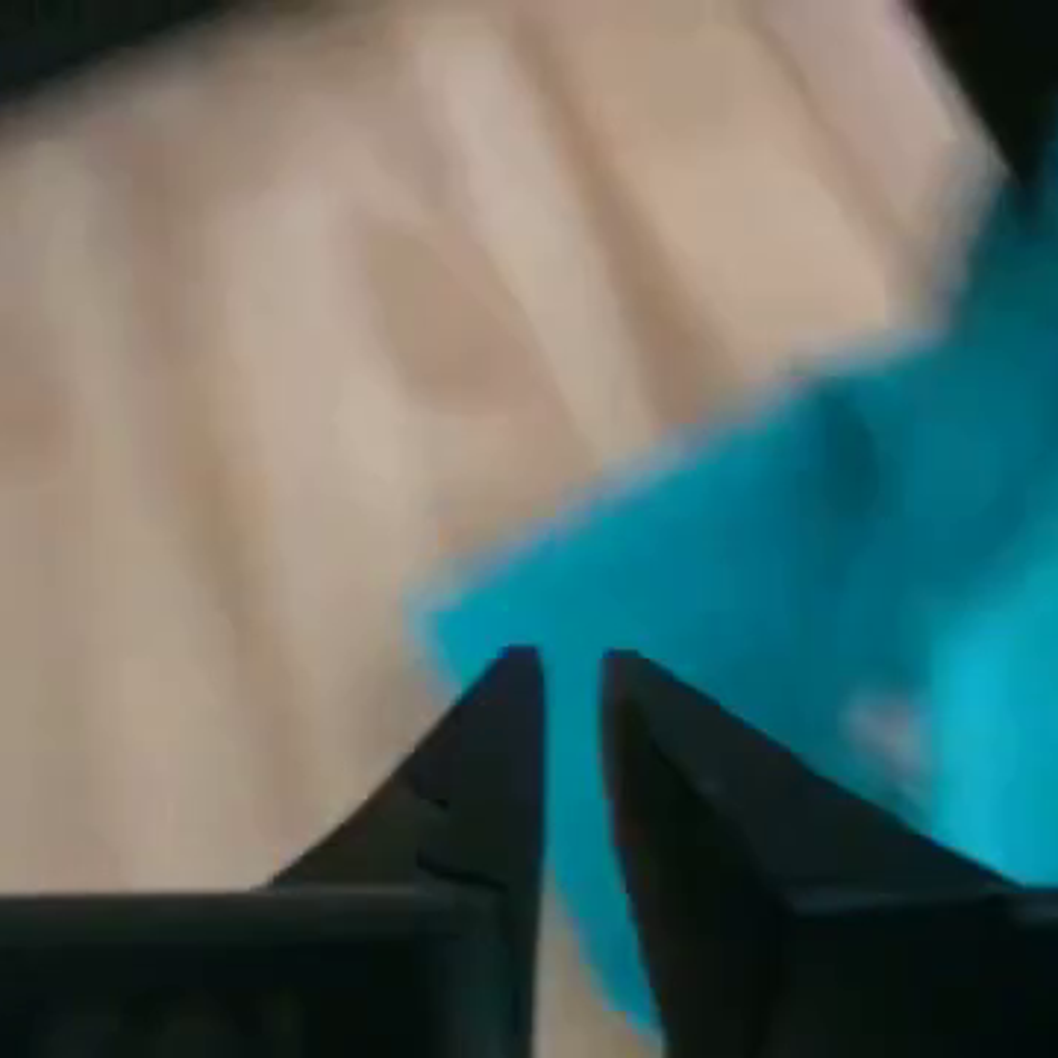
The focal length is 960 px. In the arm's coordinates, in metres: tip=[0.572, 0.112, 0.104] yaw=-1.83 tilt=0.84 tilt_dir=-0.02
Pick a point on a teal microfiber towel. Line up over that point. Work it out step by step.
Teal microfiber towel: pixel (1033, 533)
Spot straight below the gripper: (680, 824)
Gap right in the image ≈ 0.066 m
Gap up in the image ≈ 0.039 m
Image right, in the arm's axes = (cos(yaw), sin(yaw)) = (cos(-1.83), sin(-1.83)) = (-0.256, -0.967)
Image up, in the arm's axes = (-sin(yaw), cos(yaw)) = (0.967, -0.256)
Move = gap right · image right + gap up · image up = 0.066 · (-0.256, -0.967) + 0.039 · (0.967, -0.256) = (0.021, -0.074) m
Target = tip + move = (0.572, 0.112) + (0.021, -0.074) = (0.593, 0.038) m
Distance to move = √(0.021² + (-0.074)²) = 0.077 m
Lined up already (within 0.02 m)? 0.077 ≥ 0.02, so no
